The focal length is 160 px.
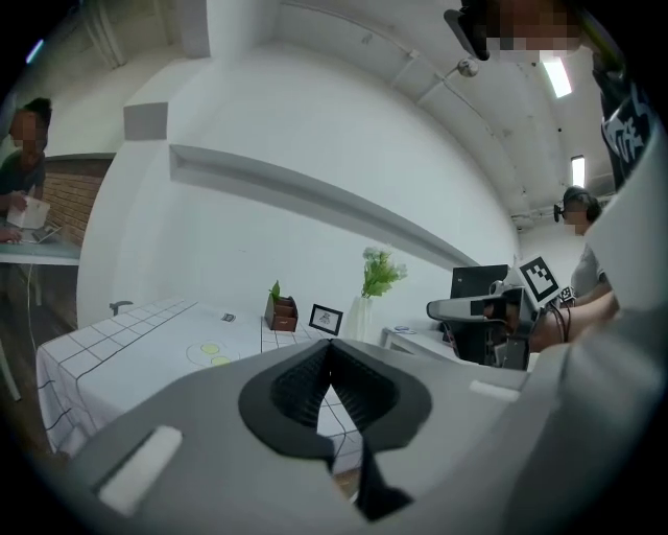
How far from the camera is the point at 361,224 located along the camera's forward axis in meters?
0.962

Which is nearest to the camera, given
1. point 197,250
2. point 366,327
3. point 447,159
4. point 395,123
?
point 366,327

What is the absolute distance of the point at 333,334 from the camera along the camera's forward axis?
0.674 meters

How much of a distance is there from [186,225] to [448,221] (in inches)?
69.54

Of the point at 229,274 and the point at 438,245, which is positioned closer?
the point at 229,274

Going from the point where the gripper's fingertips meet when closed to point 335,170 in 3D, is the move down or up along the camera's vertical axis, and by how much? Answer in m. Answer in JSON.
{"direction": "up", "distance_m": 0.547}

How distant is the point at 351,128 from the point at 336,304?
1097mm

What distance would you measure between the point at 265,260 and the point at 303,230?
259 millimetres

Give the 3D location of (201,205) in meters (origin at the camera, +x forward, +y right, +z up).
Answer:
(0.663, -0.681, 0.318)

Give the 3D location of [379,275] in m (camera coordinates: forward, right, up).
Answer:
(0.404, 0.127, -0.026)

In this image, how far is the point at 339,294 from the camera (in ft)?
2.991

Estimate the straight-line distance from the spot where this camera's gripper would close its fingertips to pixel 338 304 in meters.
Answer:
0.820

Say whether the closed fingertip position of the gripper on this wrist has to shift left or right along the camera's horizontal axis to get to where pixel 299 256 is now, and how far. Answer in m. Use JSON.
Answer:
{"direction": "left", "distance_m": 0.181}

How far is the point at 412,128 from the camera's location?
101.2 cm

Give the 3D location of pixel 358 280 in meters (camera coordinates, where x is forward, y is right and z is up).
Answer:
(0.953, 0.168, -0.092)

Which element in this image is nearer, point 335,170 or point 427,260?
point 335,170

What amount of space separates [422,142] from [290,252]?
1421mm

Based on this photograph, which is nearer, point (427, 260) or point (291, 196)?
point (291, 196)

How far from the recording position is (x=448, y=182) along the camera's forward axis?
1126mm

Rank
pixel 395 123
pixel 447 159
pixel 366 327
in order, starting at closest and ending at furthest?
pixel 366 327 → pixel 395 123 → pixel 447 159

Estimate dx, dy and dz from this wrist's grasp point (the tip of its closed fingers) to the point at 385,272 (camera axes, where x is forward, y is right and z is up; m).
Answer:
(0.291, 0.136, 0.036)

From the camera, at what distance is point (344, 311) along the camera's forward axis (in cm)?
92.3

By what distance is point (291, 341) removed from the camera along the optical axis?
517 mm

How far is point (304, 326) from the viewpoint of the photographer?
0.704 m

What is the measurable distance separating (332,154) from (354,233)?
471 millimetres

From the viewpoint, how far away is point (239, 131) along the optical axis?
1.907ft

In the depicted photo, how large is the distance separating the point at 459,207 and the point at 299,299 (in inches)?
62.36
